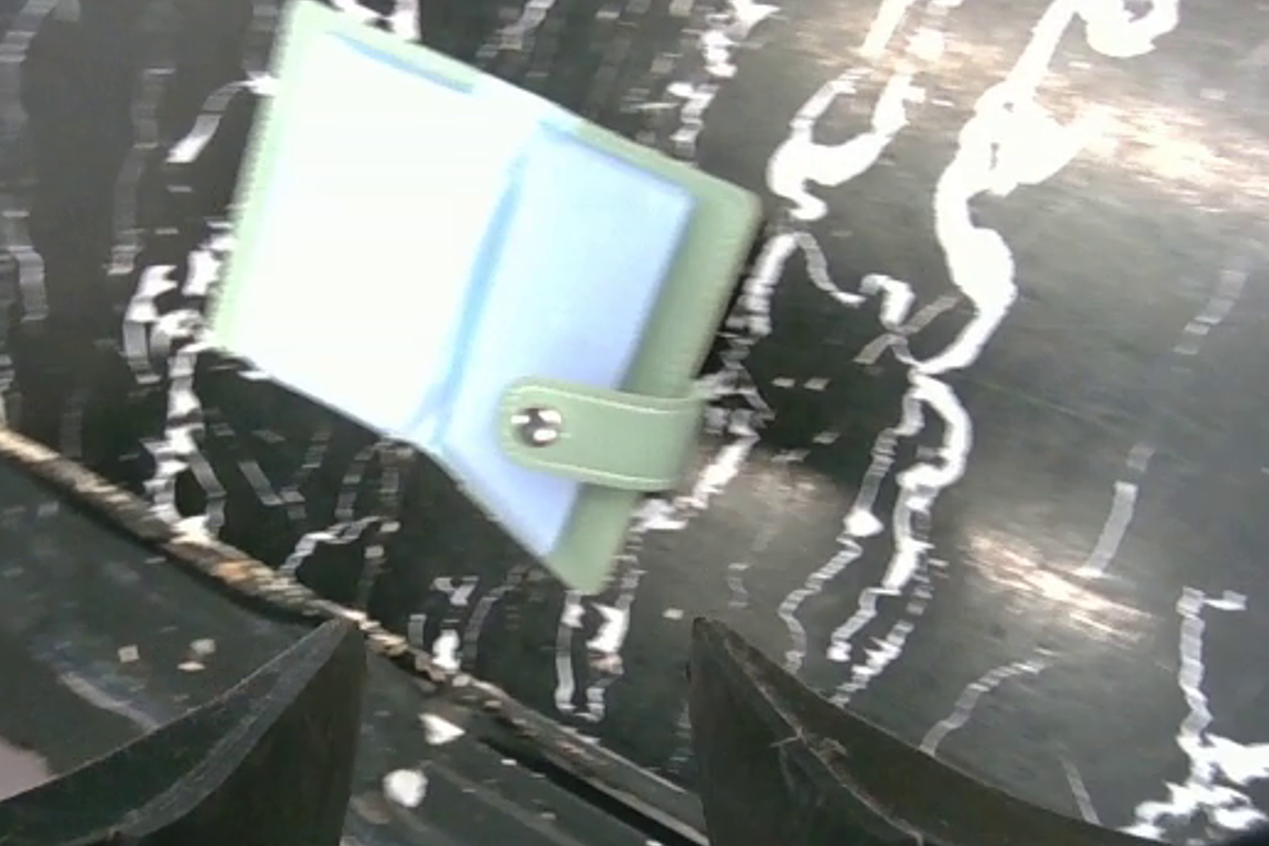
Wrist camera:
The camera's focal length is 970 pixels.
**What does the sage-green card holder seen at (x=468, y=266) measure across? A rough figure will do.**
My estimate is 10 cm.

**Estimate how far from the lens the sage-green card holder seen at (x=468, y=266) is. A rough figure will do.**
Somewhere near 26 cm.

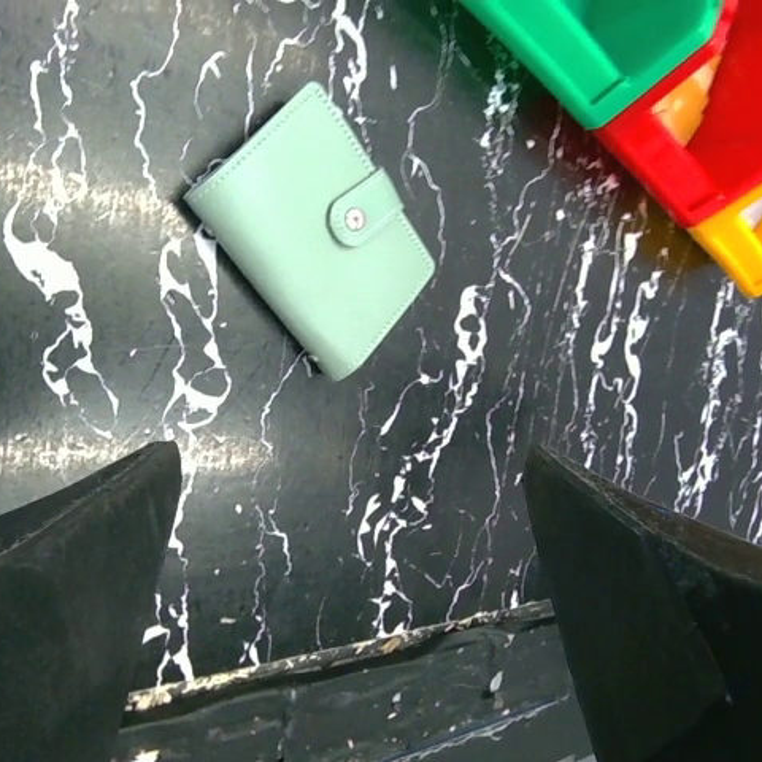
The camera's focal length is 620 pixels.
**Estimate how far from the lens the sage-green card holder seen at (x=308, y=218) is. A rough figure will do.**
Somewhere near 26 cm.

